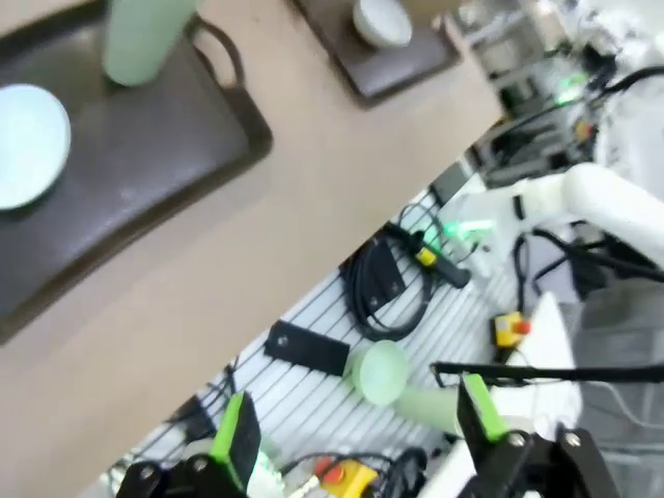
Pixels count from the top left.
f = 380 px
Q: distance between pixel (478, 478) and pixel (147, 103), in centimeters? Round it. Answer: roughly 42 cm
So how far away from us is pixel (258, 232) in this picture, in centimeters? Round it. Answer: About 45 cm from the camera.
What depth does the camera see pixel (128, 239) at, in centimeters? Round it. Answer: About 33 cm.
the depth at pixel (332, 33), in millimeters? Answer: Estimated at 535 mm.
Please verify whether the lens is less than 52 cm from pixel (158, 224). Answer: Yes.
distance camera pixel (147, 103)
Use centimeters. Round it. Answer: Close to 36 cm.
